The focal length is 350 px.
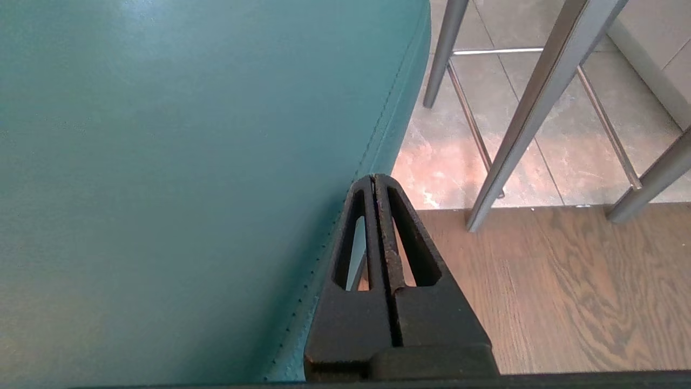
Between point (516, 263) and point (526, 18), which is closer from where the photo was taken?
point (516, 263)

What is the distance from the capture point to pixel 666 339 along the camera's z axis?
0.695m

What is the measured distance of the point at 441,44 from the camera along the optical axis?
86.4 cm

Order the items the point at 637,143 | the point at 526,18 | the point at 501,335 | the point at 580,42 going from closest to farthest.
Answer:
the point at 580,42
the point at 501,335
the point at 637,143
the point at 526,18

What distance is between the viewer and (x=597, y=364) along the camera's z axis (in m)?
0.668

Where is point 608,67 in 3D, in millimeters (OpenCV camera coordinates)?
(866, -425, 1150)

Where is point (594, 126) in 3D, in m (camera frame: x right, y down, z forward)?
(0.723, -0.204, 1.016)

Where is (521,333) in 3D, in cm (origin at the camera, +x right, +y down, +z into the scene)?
(34.8, 27.9, 69.7)

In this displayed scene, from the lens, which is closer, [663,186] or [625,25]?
[663,186]

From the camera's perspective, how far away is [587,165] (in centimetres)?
93.4

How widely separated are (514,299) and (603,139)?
594 millimetres

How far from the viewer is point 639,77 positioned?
1.124 m

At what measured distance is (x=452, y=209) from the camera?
0.852 meters

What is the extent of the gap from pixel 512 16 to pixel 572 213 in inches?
34.87

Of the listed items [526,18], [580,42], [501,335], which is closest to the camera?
[580,42]

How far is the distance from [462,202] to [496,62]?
0.605m

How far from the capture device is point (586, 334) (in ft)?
2.286

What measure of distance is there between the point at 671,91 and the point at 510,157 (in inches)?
29.38

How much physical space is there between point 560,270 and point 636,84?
77.2 cm

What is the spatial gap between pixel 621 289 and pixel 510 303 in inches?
9.96

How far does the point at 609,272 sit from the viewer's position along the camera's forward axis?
771 mm

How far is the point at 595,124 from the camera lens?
1.019 meters

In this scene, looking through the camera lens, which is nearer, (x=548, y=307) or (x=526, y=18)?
(x=548, y=307)
